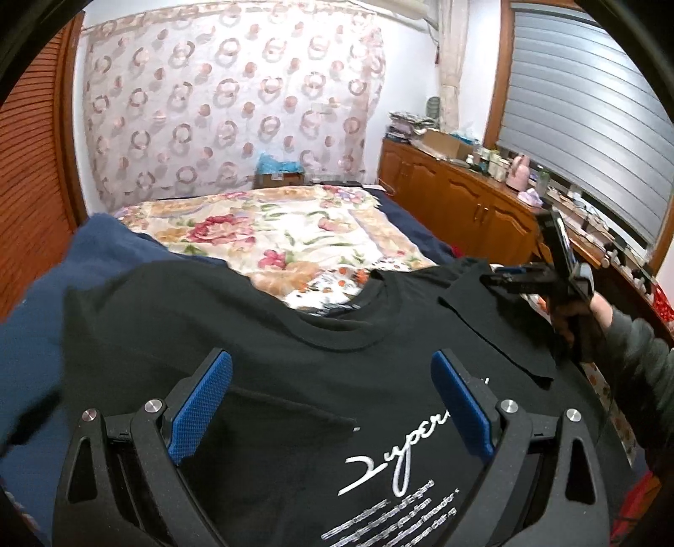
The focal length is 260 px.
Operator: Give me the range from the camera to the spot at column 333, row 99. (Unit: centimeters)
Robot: 148.4
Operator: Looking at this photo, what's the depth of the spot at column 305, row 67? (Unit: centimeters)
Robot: 128.6
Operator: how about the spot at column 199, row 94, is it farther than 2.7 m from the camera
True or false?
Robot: False.
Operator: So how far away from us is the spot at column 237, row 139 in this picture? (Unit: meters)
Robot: 1.473
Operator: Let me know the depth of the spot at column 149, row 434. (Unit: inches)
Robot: 2.0
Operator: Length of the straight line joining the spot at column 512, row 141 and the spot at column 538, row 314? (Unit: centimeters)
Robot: 163.2
